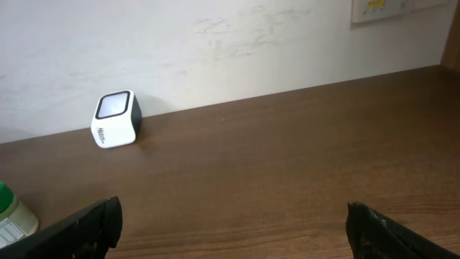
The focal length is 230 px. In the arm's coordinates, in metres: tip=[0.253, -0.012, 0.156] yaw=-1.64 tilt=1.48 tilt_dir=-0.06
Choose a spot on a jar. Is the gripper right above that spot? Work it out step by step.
Jar: pixel (18, 219)
Where the gripper would land: below the picture
Gap right in the picture ≈ -0.312 m
Gap up in the picture ≈ 0.143 m
Picture right, in the arm's axes = (cos(yaw), sin(yaw)) = (cos(-1.64), sin(-1.64)) = (-0.069, -0.998)
Picture up, in the arm's axes = (-sin(yaw), cos(yaw)) = (0.998, -0.069)
Move = gap right · picture right + gap up · picture up = -0.312 · (-0.069, -0.998) + 0.143 · (0.998, -0.069) = (0.164, 0.302) m
Goal = tip + move = (0.253, -0.012) + (0.164, 0.302) = (0.417, 0.290) m
Distance to move = √(0.164² + 0.302²) = 0.344 m
Lined up (within 0.02 m)? 0.344 ≥ 0.02, so no
